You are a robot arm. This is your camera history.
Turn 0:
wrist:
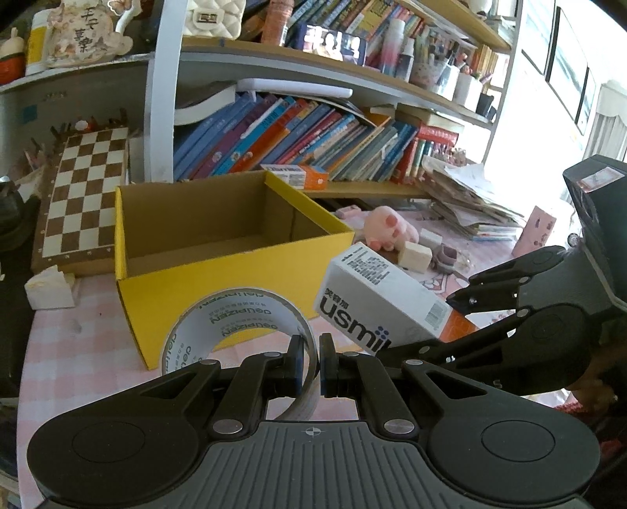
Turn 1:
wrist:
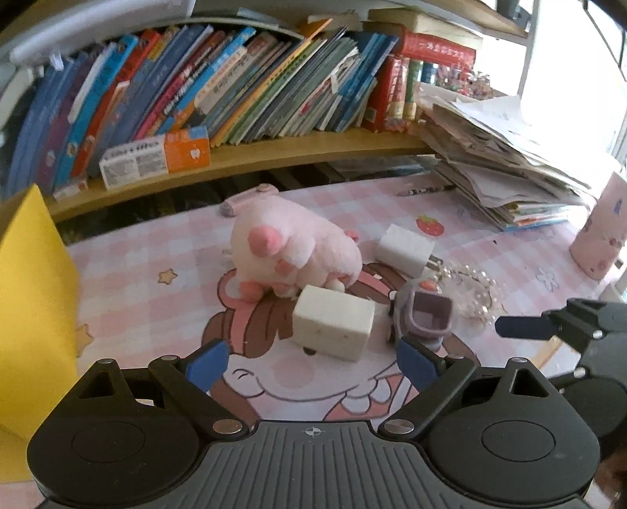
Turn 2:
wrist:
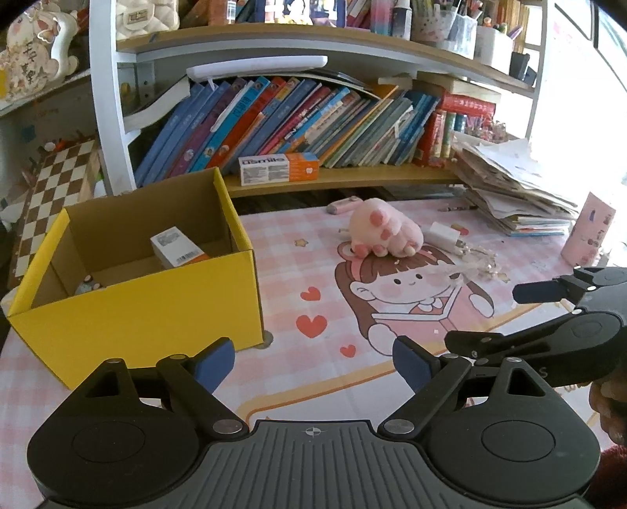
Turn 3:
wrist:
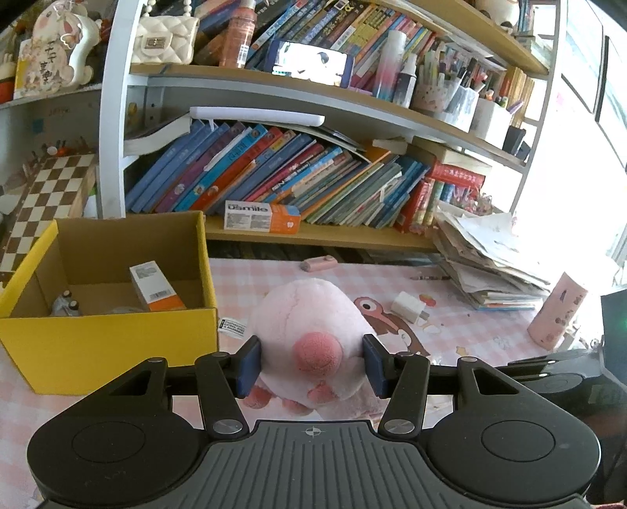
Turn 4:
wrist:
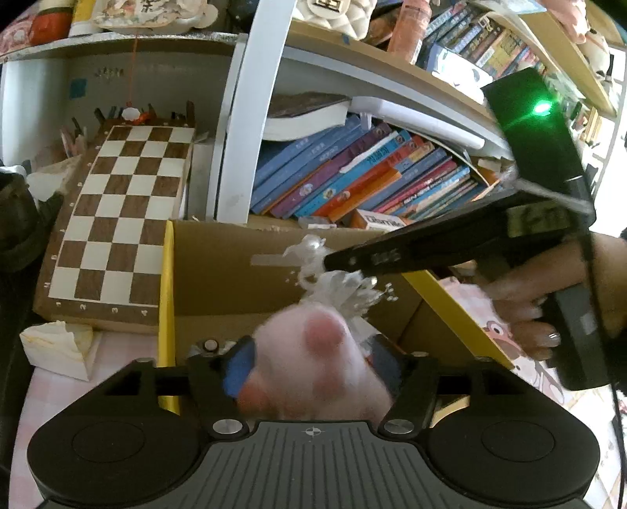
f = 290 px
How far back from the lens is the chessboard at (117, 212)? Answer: 26.0 cm
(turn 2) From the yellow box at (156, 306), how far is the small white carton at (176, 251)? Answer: 13.0 cm
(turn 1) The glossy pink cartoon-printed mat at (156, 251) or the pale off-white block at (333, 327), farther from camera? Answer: The glossy pink cartoon-printed mat
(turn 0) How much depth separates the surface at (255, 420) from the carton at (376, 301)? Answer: 12.6 cm
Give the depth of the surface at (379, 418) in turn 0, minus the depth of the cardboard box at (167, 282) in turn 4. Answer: -11.7 cm
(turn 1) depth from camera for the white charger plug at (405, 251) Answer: 27.4 cm
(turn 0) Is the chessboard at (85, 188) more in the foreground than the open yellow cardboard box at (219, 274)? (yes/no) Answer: No
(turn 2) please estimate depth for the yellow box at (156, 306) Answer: 21.1 cm
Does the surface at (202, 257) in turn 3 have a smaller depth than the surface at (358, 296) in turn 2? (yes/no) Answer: Yes
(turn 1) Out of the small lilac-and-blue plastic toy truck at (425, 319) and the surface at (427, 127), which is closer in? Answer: The small lilac-and-blue plastic toy truck at (425, 319)
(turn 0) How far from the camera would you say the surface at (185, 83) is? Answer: 56.4 cm
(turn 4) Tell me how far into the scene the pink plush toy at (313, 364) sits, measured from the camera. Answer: 12.2 cm
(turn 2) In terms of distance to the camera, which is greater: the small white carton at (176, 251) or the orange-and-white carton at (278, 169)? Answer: The orange-and-white carton
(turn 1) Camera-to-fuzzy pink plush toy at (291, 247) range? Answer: 20.7 cm
